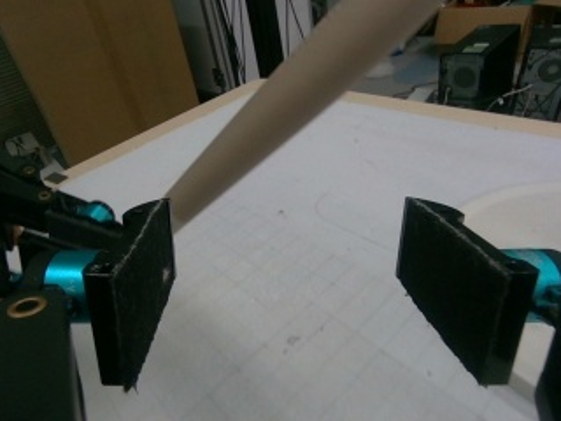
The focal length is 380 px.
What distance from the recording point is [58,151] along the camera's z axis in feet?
6.68

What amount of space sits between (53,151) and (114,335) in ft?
7.89

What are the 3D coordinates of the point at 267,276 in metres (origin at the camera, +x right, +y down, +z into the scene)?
(-0.011, 0.053, 0.309)

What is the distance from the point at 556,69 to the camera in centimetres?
143.4

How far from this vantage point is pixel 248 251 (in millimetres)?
336

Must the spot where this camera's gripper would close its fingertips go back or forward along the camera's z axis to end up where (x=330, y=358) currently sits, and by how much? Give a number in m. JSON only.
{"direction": "forward", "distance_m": 0.130}

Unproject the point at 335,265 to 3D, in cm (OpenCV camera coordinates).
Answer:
(4.3, 4.4, 30.7)

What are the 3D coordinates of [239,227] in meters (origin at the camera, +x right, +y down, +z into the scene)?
(-0.041, 0.016, 0.368)

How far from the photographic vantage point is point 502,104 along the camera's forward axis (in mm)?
1581

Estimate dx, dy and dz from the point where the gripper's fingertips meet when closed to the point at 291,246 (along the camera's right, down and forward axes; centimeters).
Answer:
(1.0, 2.5, 22.0)

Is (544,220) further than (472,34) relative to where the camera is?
No

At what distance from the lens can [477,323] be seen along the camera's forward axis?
0.07 meters

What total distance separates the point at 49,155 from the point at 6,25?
81.4cm

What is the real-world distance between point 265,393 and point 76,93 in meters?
1.79

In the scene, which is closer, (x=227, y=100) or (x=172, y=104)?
(x=227, y=100)

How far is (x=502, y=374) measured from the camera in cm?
7.4

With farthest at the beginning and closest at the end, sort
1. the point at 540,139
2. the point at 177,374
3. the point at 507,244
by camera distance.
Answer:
the point at 540,139, the point at 507,244, the point at 177,374

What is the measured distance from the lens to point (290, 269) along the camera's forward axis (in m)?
0.31

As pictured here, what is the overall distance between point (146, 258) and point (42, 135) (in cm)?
250.3

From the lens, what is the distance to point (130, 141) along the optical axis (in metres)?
0.62

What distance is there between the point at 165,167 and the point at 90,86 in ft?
4.79

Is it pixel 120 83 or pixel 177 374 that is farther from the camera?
pixel 120 83

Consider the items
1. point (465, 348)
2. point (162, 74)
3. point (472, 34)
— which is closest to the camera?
point (465, 348)

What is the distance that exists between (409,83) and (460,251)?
2.42 meters

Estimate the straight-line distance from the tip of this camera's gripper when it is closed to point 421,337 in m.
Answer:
0.18

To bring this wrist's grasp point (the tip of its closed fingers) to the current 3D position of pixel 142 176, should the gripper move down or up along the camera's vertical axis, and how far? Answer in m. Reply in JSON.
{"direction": "up", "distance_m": 0.052}

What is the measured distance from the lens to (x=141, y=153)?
0.55m
